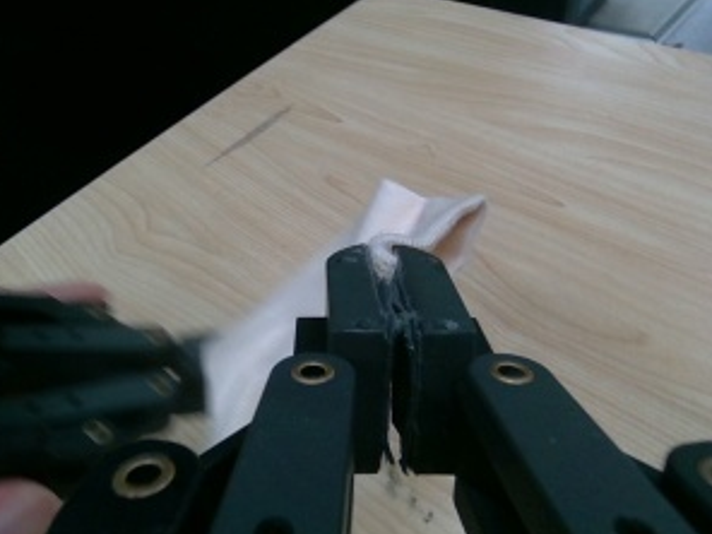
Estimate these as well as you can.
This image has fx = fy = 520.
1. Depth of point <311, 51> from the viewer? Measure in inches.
18.9 inches
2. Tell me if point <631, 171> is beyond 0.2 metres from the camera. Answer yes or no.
yes
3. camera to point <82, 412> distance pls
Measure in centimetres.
14.9 centimetres
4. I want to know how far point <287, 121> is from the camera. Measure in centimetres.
41.5 centimetres
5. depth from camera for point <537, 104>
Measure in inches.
14.7 inches
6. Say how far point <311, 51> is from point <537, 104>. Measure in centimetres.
21.8 centimetres
